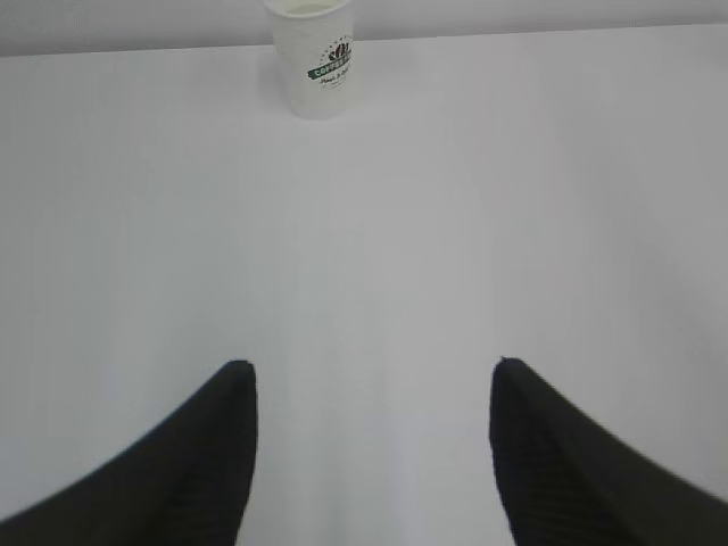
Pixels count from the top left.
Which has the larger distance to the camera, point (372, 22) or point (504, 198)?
Point (372, 22).

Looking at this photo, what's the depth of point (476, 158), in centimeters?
51.6 cm.

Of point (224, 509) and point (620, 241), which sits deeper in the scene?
Point (620, 241).

